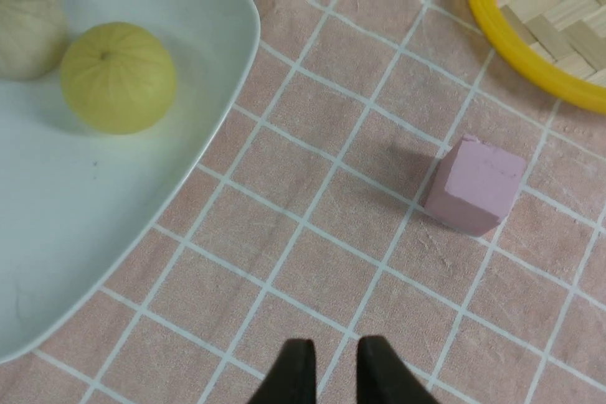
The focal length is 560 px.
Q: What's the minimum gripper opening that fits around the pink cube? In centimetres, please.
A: 4.1
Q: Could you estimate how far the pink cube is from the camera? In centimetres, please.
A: 28.7
